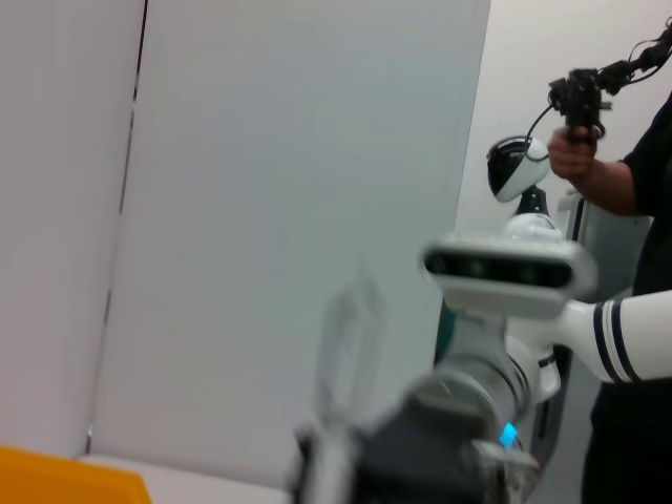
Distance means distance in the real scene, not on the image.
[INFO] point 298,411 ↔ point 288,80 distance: 0.392 m
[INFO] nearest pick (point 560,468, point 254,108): point 254,108
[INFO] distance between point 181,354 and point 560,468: 1.504 m
